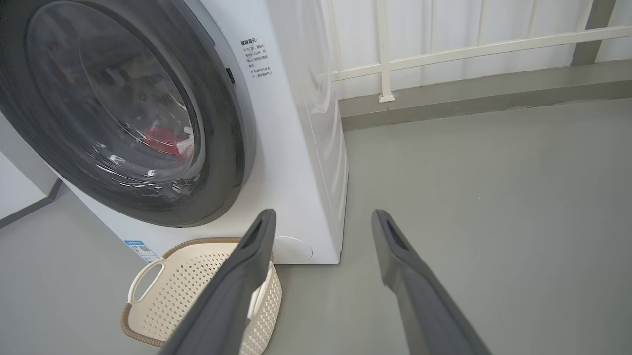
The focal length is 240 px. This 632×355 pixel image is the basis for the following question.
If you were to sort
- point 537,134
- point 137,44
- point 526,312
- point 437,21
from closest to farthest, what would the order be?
point 137,44 < point 526,312 < point 537,134 < point 437,21

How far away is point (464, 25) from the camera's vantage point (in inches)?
37.19

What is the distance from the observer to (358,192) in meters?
0.778

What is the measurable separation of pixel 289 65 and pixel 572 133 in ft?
3.207

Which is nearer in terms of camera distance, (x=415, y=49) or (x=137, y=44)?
(x=137, y=44)

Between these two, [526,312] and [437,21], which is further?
[437,21]

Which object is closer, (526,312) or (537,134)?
(526,312)

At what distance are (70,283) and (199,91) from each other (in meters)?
0.910

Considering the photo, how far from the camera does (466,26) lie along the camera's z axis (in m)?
0.945

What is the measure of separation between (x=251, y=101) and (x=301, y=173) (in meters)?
0.141

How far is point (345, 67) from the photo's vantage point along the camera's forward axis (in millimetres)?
1098

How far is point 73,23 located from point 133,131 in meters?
0.239

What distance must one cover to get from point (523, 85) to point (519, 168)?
1.668ft

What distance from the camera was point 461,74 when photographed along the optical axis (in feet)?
3.621

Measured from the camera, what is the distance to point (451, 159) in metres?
0.798

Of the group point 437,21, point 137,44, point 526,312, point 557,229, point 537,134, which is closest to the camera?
point 137,44

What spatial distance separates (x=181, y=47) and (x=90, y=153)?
34.5cm

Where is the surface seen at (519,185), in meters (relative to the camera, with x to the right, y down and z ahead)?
(0.559, 0.021, 0.644)

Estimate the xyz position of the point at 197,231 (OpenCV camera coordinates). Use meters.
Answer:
(-0.279, 0.130, 0.569)

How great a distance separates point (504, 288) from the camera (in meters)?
0.448

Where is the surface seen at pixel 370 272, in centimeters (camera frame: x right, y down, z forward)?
(12.4, 21.6, 54.5)

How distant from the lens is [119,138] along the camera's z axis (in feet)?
1.639

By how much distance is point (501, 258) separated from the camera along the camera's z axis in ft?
1.626
